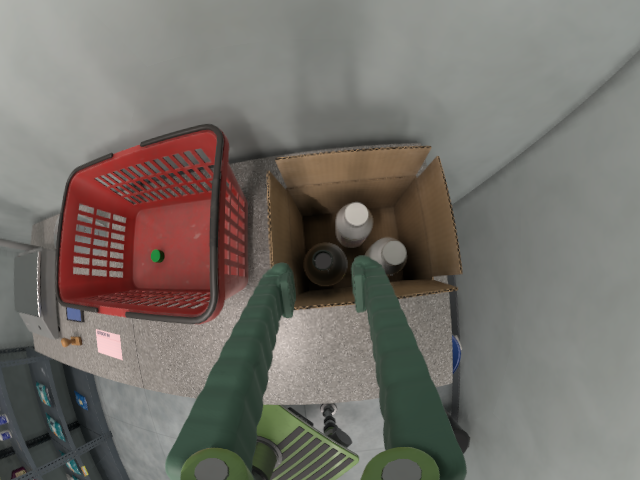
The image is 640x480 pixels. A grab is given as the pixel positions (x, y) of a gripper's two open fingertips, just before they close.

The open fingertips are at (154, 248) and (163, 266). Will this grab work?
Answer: Yes

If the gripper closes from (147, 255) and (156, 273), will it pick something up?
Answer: No

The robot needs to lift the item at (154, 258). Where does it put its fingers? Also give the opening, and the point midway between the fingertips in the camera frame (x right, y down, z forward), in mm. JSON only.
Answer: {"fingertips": [[158, 266], [161, 245]], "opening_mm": 52, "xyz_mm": [-402, 41, 555]}

